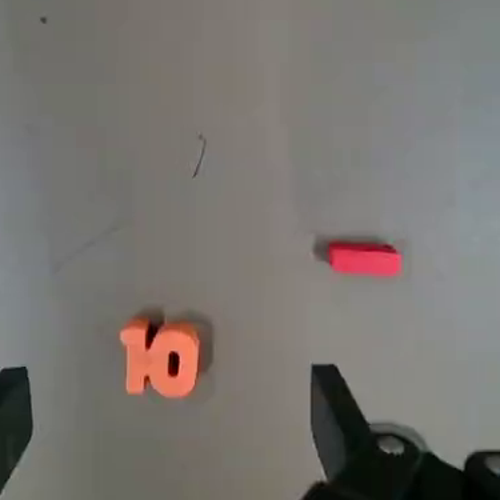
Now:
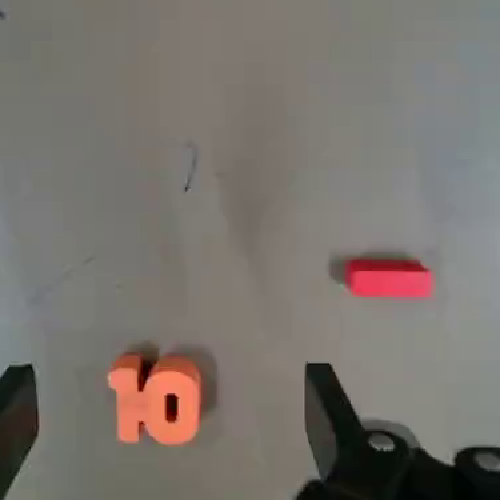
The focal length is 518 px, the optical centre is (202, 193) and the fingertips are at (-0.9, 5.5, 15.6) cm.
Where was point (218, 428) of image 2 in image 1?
[213, 383]
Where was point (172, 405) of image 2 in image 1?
[174, 362]
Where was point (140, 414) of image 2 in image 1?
[146, 369]
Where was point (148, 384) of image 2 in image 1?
[154, 343]
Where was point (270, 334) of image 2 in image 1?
[261, 303]
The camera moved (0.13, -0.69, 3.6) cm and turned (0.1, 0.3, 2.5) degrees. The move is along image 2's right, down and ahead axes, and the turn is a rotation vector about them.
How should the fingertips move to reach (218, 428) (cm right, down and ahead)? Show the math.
Match in image 1: (213, 383)
Lens distortion: small
Corrected for the turn = (213, 383) rotated by (-0.1, -0.3, -2.5) degrees = (219, 383)
Shift in y = 383 − 428 = -45 px
Pixels from centre = 383 − 193 = 190 px
Depth = (focal length × move down − pixels from centre × move ahead) ÷ shift = (518 × (-0.69) − 190 × 3.6) ÷ (-45) = (-357.42 − 684) ÷ (-45) = -1041.42 ÷ (-45) = 23.1 cm
Right of the camera = (x − centre x) × depth ÷ focal length = (218 − 202) × 23.1 ÷ 518 = 0.7 cm
Down from the camera = (y − centre y) × depth ÷ focal length = (428 − 193) × 23.1 ÷ 518 = 10.5 cm
Offset = (right, down, depth) − fingertips = (0.7, 10.5, 23.1) − (-0.9, 5.5, 15.6) = (1.6, 5.0, 7.5) cm
If I closed now, would that point be between the fingertips? no
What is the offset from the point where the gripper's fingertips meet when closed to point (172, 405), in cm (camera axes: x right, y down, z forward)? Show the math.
Match in image 1: (174, 362)
Lens distortion: small
Corrected for the turn = (174, 362) rotated by (-0.1, -0.3, -2.5) degrees = (179, 364)
Shift in y = 364 − 405 = -41 px
Pixels from centre = 364 − 193 = 171 px
Depth = (focal length × move down − pixels from centre × move ahead) ÷ shift = (518 × (-0.69) − 171 × 3.6) ÷ (-41) = (-357.42 − 615.6) ÷ (-41) = -973.02 ÷ (-41) = 23.7 cm
Right of the camera = (x − centre x) × depth ÷ focal length = (172 − 202) × 23.7 ÷ 518 = -1.4 cm
Down from the camera = (y − centre y) × depth ÷ focal length = (405 − 193) × 23.7 ÷ 518 = 9.7 cm
Offset = (right, down, depth) − fingertips = (-1.4, 9.7, 23.7) − (-0.9, 5.5, 15.6) = (-0.5, 4.2, 8.1) cm
If I closed now, would that point be between the fingertips? no
